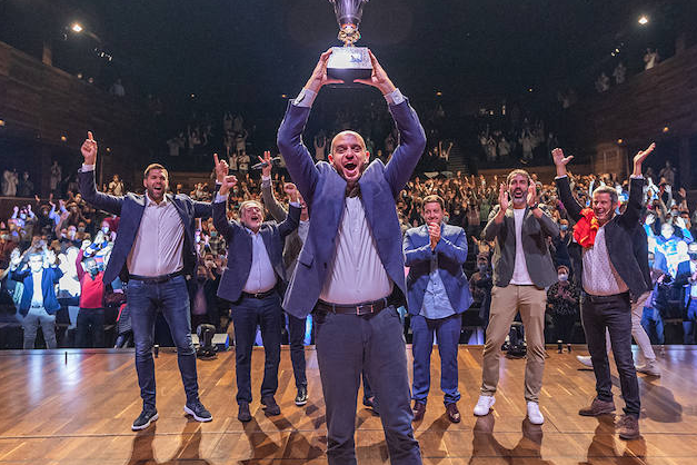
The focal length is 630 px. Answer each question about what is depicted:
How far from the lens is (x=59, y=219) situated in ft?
32.3

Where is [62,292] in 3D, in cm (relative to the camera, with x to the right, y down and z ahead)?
(-311, 62, 701)

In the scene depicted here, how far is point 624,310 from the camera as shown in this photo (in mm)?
3885

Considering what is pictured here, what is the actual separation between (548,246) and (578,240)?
0.34 metres

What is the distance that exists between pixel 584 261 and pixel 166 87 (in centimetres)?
1494

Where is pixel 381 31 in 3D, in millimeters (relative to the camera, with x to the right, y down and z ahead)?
(799, -4814, 14764)

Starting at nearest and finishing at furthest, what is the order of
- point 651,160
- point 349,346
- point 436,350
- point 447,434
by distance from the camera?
point 349,346 → point 447,434 → point 436,350 → point 651,160

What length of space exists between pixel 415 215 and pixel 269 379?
5.79 m

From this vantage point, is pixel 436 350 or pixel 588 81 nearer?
pixel 436 350

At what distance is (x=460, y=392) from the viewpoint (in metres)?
4.91

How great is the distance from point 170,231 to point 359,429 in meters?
1.69

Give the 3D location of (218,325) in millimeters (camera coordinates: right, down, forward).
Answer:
(-1511, 1051, 7507)

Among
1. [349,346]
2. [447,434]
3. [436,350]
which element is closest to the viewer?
[349,346]

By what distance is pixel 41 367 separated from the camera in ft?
19.1

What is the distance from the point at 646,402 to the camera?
4.52 meters

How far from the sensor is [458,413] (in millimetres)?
4180

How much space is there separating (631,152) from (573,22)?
3319 mm

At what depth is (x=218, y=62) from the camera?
16.3 metres

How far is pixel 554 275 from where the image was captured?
404 cm

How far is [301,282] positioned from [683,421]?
10.0ft

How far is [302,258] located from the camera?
7.66 ft

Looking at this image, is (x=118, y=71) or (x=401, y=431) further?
(x=118, y=71)

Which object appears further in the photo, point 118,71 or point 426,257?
point 118,71
